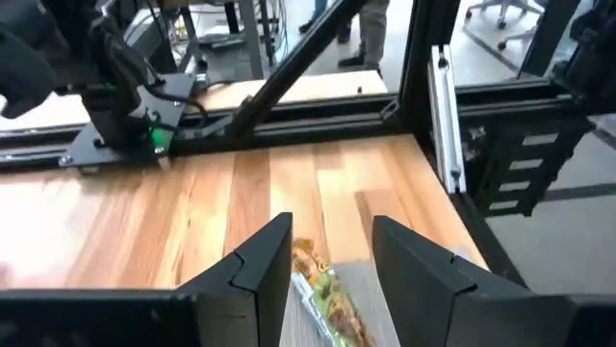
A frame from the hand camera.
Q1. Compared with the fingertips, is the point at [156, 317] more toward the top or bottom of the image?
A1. bottom

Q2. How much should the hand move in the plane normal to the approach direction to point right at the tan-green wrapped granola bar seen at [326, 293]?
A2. right 0.1 cm, then down 9.9 cm

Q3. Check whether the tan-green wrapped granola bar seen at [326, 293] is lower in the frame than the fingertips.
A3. yes

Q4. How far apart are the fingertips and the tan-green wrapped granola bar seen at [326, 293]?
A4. 13.0 cm

